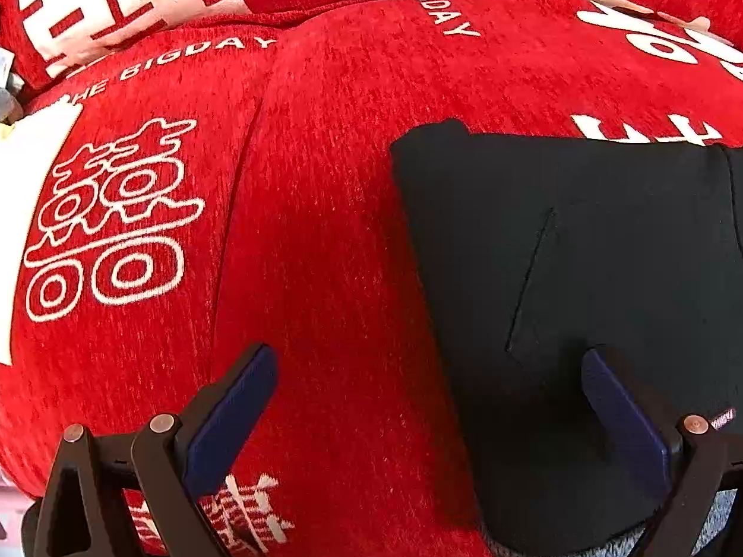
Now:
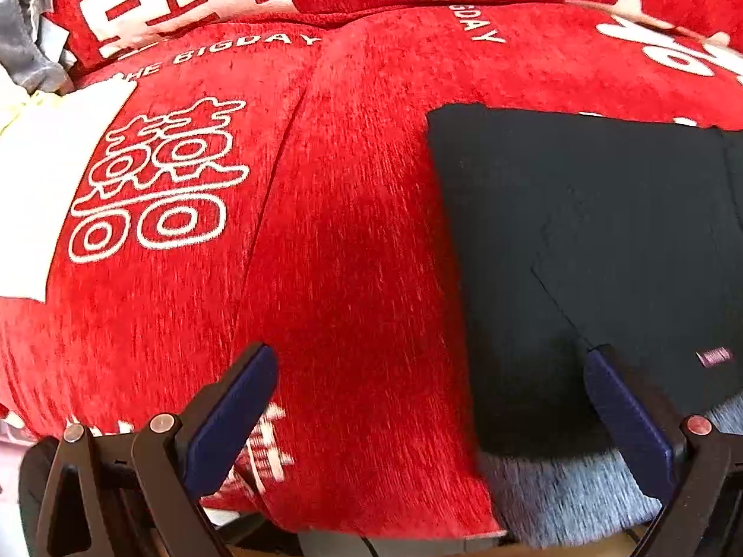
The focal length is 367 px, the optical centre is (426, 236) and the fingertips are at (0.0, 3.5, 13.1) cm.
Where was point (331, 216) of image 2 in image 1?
[300, 253]
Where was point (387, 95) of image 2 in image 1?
[352, 105]
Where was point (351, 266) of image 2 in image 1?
[326, 309]
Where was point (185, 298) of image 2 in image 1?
[151, 359]
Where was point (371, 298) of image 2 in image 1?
[351, 348]
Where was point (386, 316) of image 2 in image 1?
[366, 364]
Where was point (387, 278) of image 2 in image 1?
[364, 323]
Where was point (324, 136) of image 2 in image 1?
[285, 157]
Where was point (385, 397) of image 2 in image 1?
[369, 446]
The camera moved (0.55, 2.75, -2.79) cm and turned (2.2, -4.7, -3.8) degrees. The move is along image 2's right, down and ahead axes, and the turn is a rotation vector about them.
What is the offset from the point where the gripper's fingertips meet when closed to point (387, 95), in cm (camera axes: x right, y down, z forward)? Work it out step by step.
In image 1: (352, 105)
Lens distortion: small
Corrected for the turn = (352, 105) rotated by (-2.2, 4.7, 3.8) degrees = (392, 119)
Shift in y = 119 - 95 = 24 px
Pixels from centre = 119 - 236 = -117 px
Depth = (focal length * move down - pixels from centre * move ahead) / shift = (367 * 2.75 - (-117) * (-2.79)) / 24 = (1009.25 - 326.43) / 24 = 682.82 / 24 = 28.5 cm
Right of the camera ~ -3.2 cm
Down from the camera ~ -11.6 cm
Offset = (right, down, depth) - fingertips = (-3.2, -11.6, 28.5) - (0.0, 3.5, 13.1) = (-3.2, -15.1, 15.4) cm
Between the fingers? no
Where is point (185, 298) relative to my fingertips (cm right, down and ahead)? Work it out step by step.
In image 1: (151, 359)
Lens distortion: too large to triangulate
Depth ~ 20.1 cm
Right of the camera ~ -15.8 cm
Down from the camera ~ 4.1 cm
Offset = (right, down, depth) - fingertips = (-15.8, 4.1, 20.1) - (0.0, 3.5, 13.1) = (-15.8, 0.6, 7.0) cm
Between the fingers? no
